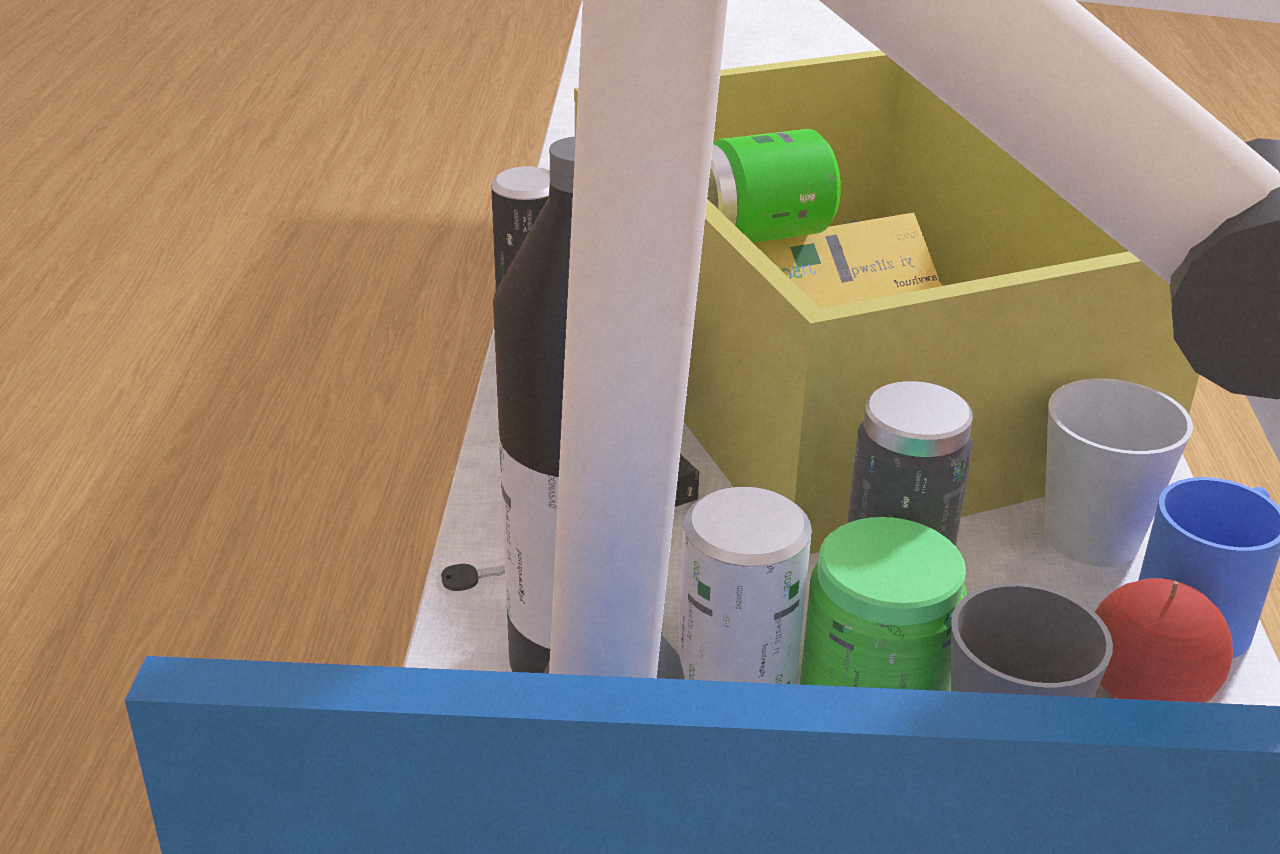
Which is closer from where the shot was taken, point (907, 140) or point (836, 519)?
point (836, 519)

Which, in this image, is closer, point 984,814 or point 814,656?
point 984,814

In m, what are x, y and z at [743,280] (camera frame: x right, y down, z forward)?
(0.064, -0.091, 0.909)

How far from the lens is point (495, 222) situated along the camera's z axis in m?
1.089

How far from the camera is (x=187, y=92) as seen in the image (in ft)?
11.215

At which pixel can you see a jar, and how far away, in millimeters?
(882, 607), 739 millimeters

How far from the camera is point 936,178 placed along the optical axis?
121.3 cm

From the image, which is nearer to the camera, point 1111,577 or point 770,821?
point 770,821

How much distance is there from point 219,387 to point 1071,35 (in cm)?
205.4

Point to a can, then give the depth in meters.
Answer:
(743, 587), 0.739 meters

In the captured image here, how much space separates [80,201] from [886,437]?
2500 mm

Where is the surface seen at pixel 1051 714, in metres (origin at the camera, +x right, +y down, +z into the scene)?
(0.125, 0.087, 0.446)

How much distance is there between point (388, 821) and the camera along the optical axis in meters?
0.469

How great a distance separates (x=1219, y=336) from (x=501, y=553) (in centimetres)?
54.7

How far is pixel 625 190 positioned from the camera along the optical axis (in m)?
0.492

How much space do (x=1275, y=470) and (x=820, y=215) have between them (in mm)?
1430

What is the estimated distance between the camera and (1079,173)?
45.6cm

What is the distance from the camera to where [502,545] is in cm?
93.3

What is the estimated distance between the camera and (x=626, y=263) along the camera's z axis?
50.7cm
